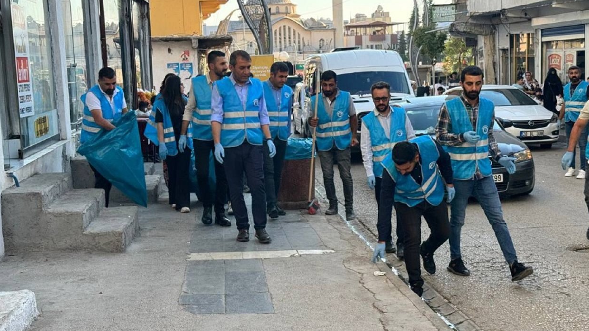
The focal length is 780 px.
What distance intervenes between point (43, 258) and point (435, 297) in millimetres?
3539

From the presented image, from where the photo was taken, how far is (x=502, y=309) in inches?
246

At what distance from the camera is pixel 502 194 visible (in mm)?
11154

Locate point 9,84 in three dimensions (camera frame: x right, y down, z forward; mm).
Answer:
(-2926, -837, 8049)

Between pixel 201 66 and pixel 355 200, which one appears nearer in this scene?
pixel 355 200

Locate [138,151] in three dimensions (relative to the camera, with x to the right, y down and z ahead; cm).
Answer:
(-179, -16, 899)

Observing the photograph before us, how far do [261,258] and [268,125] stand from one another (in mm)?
1611

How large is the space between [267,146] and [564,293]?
12.8 feet

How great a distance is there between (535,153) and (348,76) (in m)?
4.49

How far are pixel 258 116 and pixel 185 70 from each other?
2220 centimetres

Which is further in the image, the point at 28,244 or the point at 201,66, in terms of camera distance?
the point at 201,66

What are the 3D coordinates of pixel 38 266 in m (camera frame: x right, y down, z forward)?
(-2.25, 0.89, 6.88)

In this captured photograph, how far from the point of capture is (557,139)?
57.5 feet

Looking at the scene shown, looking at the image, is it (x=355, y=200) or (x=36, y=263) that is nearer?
(x=36, y=263)

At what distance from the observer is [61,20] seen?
32.5 feet

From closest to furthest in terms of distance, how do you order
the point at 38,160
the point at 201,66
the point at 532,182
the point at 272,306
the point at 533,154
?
the point at 272,306 < the point at 38,160 < the point at 532,182 < the point at 533,154 < the point at 201,66

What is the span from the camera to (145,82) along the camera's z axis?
1990cm

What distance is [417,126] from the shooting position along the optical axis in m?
13.0

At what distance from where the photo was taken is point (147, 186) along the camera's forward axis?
10581 mm

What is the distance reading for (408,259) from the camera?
644cm

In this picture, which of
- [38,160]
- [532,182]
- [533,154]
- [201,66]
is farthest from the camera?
[201,66]

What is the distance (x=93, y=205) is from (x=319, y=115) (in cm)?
325

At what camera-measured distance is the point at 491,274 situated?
726 centimetres
